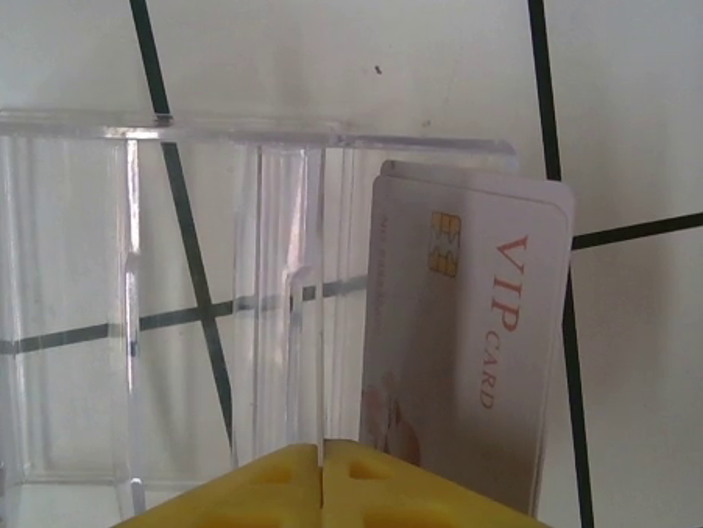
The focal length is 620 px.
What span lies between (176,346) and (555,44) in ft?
0.427

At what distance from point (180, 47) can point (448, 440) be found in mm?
118

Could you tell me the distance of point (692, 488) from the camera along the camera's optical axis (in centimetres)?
19.7

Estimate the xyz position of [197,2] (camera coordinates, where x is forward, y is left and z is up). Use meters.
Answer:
(0.151, 0.039, 0.066)

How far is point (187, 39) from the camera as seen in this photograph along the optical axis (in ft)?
0.501

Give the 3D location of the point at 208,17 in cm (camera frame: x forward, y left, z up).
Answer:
(15.2, 3.6, 6.3)

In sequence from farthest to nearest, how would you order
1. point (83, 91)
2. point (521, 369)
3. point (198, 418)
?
point (198, 418) → point (83, 91) → point (521, 369)

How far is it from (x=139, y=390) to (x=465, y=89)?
0.399 ft

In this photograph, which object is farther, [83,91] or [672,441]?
[672,441]

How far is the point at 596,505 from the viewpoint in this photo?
7.70 inches

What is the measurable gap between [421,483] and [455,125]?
0.363 feet

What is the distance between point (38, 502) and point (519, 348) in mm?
163

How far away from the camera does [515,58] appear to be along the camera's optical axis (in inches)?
6.40

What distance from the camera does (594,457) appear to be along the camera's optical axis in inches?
7.54

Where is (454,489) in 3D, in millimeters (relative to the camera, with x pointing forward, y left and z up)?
(75, -12, -27)

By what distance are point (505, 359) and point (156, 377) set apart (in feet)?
0.397

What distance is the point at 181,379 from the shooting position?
0.172 metres

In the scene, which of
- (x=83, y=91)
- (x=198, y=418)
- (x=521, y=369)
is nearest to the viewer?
(x=521, y=369)

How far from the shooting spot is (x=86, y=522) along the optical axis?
0.587ft

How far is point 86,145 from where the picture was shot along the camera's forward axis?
0.509 feet

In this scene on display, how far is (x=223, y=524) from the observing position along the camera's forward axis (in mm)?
70

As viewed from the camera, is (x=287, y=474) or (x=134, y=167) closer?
(x=287, y=474)
